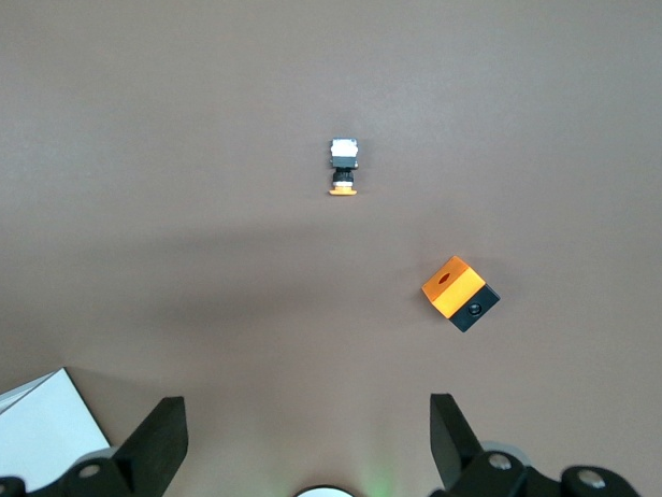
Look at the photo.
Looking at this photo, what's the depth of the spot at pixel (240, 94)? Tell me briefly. Close to 58.5 cm.
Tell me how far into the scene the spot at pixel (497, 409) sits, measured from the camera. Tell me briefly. Depth: 67.9 cm.
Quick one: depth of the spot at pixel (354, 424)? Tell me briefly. I'd say 69.0 cm.
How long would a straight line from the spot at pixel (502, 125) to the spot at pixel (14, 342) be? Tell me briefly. ~82.4 cm
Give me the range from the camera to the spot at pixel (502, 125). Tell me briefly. It's 58.7 cm away.
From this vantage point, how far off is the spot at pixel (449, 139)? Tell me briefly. About 59.2 cm from the camera.
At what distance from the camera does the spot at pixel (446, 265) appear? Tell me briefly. 62.2 cm from the camera.
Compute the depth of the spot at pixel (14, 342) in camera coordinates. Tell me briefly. 66.7 cm, roughly.
